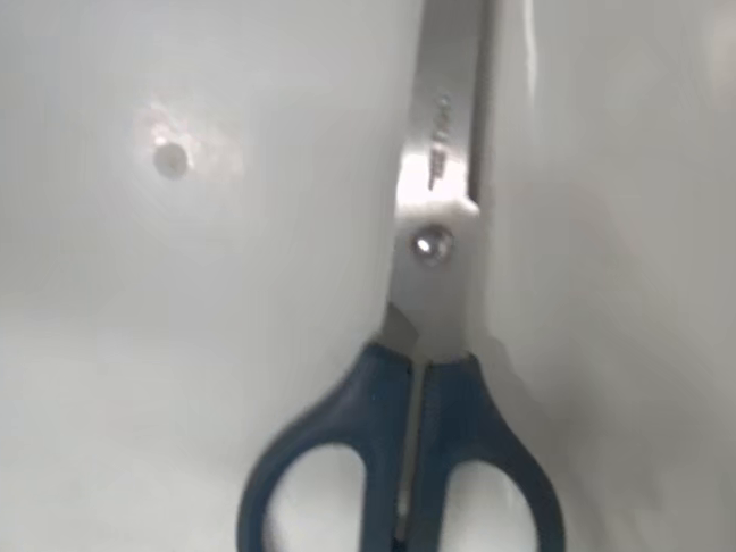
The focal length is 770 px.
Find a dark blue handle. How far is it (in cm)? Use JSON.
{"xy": [360, 418], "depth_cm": 14.6}
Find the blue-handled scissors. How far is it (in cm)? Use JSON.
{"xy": [436, 432], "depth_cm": 14.9}
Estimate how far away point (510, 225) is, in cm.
14.5
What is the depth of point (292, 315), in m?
0.144
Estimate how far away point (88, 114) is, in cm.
13.3
